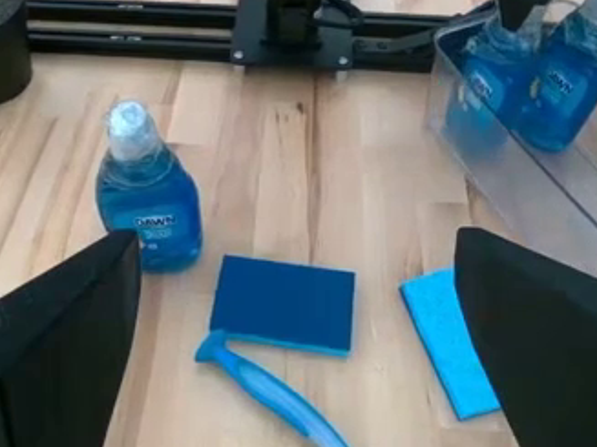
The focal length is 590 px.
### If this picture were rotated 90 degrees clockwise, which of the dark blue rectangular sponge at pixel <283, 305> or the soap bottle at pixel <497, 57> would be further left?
The dark blue rectangular sponge.

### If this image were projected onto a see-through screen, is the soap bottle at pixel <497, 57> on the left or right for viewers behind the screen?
Left.

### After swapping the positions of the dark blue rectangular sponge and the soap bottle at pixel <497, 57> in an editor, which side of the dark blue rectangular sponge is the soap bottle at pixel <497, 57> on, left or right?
Left.

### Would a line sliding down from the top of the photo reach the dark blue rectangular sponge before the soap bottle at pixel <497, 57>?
No.

